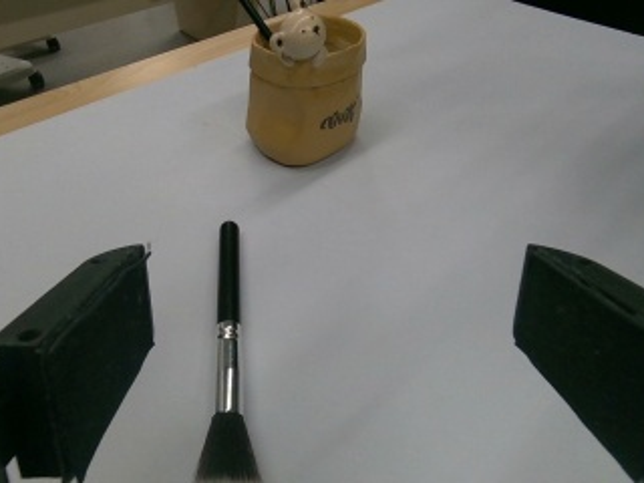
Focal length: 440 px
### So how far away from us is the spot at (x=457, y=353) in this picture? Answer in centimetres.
21.5 cm

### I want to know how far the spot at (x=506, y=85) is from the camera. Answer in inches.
16.0 in

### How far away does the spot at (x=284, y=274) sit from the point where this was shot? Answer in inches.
9.6 in

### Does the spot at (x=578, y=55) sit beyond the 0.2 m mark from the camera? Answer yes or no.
Yes

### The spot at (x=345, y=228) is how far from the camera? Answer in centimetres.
27.2 cm

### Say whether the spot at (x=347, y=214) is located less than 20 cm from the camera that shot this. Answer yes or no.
No

